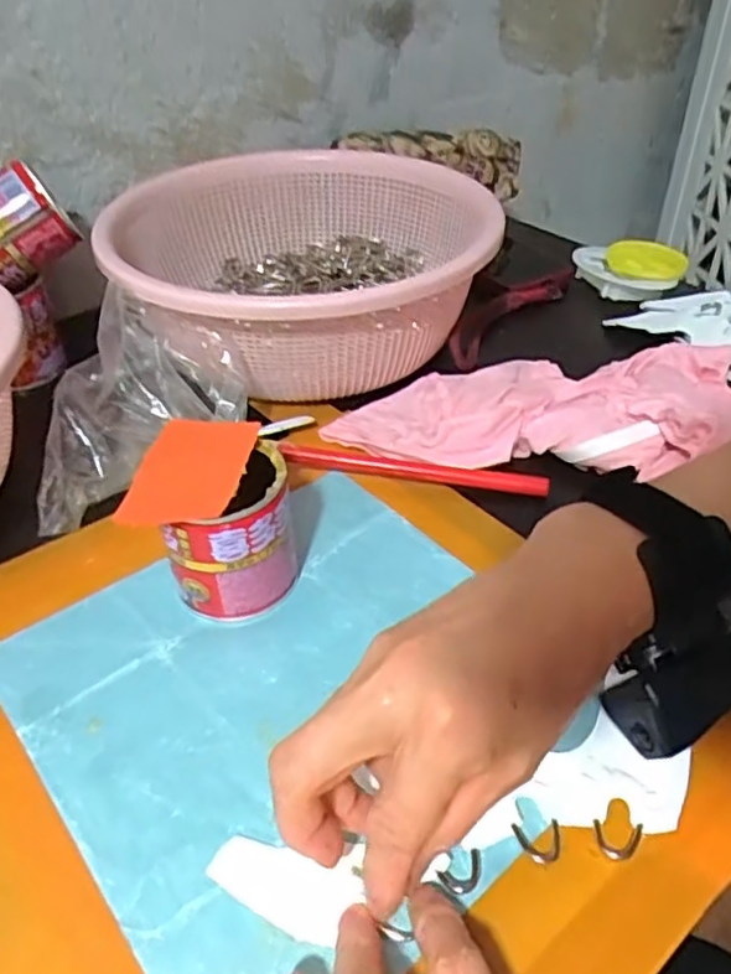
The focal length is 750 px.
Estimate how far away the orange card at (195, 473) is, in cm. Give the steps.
Edges: (113, 519), (259, 424)
Physical span ≈ 8.4 cm
Span in pixels = √((259 - 113)² + (519 - 424)²) = 174 px
Depth = focal length × physical span / span in pixels = 750 × 8.4 / 174 = 36.2 cm
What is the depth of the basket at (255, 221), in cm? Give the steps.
Edges: (91, 239), (504, 239)
Physical span ≈ 31.1 cm
Span in pixels = 504 - 91 = 413 px
Depth = focal length × physical span / span in pixels = 750 × 31.1 / 413 = 56.5 cm
